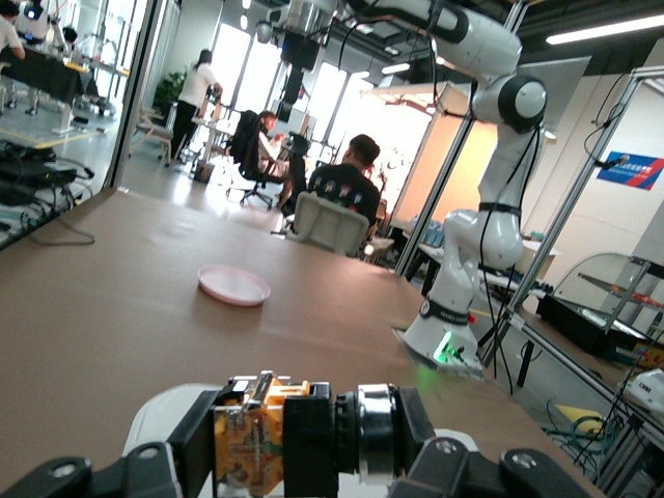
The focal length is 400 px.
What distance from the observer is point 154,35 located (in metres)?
1.26

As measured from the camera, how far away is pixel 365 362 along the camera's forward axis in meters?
0.92

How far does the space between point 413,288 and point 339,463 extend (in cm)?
153.6

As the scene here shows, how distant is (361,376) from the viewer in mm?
853

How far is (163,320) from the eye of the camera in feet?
2.54

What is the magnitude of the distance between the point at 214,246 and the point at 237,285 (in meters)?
0.29

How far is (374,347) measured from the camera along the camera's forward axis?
3.300 ft

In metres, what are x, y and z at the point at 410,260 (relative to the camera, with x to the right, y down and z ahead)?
(0.321, 0.032, 1.725)

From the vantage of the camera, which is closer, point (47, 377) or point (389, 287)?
point (47, 377)

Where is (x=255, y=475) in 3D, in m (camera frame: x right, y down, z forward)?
(-0.026, 0.072, 0.130)

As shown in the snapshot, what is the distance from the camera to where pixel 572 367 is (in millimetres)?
1517

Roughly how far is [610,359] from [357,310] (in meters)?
1.25

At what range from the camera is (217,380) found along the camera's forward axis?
66.9cm

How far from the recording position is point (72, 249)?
89.8cm

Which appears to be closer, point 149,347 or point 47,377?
point 47,377

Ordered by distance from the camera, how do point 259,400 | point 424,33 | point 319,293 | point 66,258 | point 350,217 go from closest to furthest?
point 259,400 < point 424,33 < point 66,258 < point 319,293 < point 350,217

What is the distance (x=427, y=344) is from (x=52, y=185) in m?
1.13
